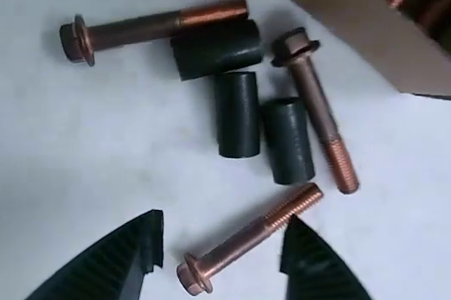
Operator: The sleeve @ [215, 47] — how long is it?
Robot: 0.033 m
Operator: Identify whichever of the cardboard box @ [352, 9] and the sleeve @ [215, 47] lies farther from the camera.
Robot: the sleeve
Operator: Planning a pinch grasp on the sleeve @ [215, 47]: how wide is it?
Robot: 0.020 m
